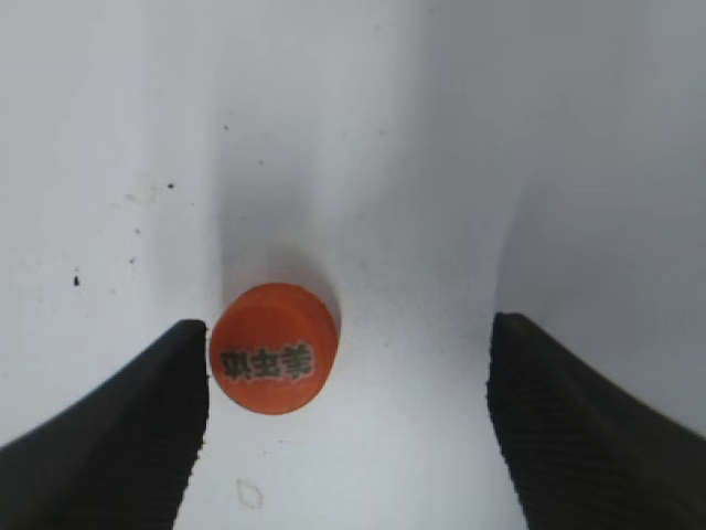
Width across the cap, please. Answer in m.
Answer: 0.03 m
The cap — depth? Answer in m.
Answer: 0.12 m
